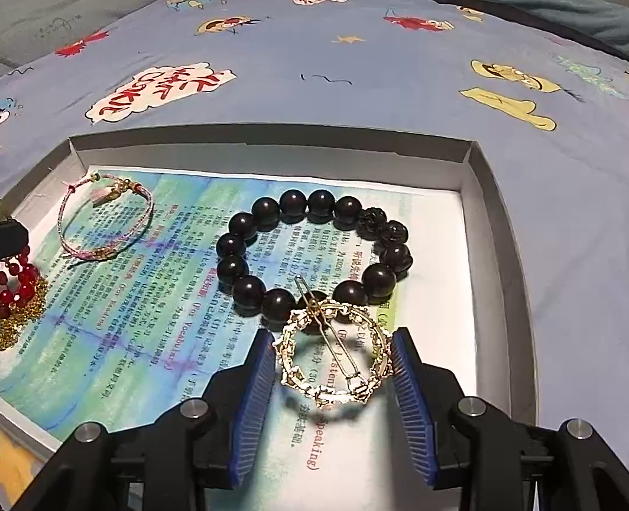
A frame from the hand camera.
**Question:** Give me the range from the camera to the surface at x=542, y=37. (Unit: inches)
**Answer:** About 23.7 inches.

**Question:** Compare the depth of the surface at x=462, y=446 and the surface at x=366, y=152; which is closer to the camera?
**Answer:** The surface at x=462, y=446.

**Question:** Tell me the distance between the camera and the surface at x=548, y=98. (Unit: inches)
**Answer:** About 13.0 inches.

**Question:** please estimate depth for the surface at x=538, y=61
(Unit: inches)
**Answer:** About 17.5 inches.

